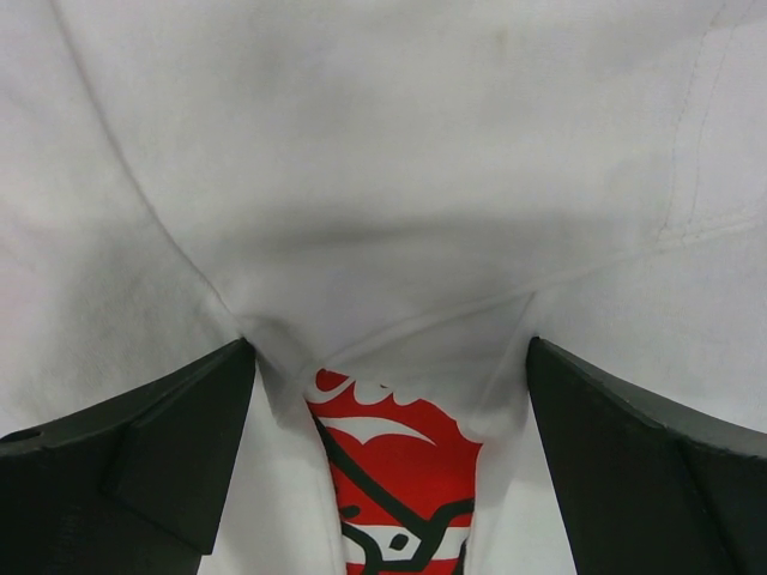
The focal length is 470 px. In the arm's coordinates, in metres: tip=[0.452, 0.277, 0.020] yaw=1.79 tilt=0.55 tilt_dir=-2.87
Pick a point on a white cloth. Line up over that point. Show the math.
White cloth: pixel (424, 185)
Where the gripper would land: (388, 350)
Gap right in the image: about 0.011 m
Gap up in the image: about 0.052 m
Image right, in the arm's axes = (cos(yaw), sin(yaw)) = (cos(1.79), sin(1.79)) = (-0.217, 0.976)
Image up, in the arm's axes = (-sin(yaw), cos(yaw)) = (-0.976, -0.217)
Move = gap right * image right + gap up * image up = 0.011 * (-0.217, 0.976) + 0.052 * (-0.976, -0.217) = (-0.053, -0.001) m
Goal = tip + move = (0.452, 0.277) + (-0.053, -0.001) = (0.399, 0.276) m
Distance to move = sqrt((-0.053)^2 + (-0.001)^2) = 0.053 m
Lined up before the move (within 0.02 m)? 0.053 >= 0.02, so no
